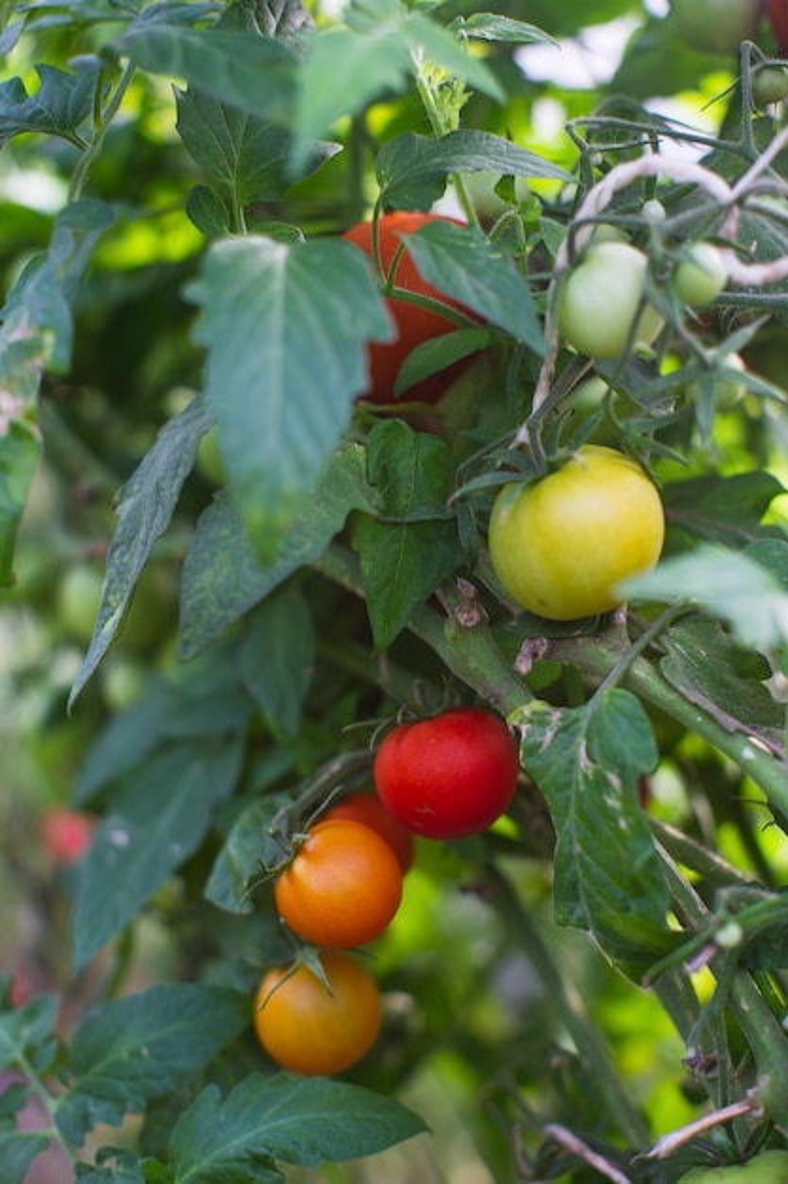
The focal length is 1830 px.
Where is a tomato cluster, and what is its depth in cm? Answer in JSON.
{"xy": [371, 878], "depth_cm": 67.8}
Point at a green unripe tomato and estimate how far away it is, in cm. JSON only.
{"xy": [577, 534], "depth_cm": 58.1}
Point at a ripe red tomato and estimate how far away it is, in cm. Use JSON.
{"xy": [405, 311], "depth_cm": 69.8}
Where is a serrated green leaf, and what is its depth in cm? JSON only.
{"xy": [282, 367], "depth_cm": 52.9}
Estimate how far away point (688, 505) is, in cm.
78.6
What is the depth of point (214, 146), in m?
0.644
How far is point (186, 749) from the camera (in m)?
0.927
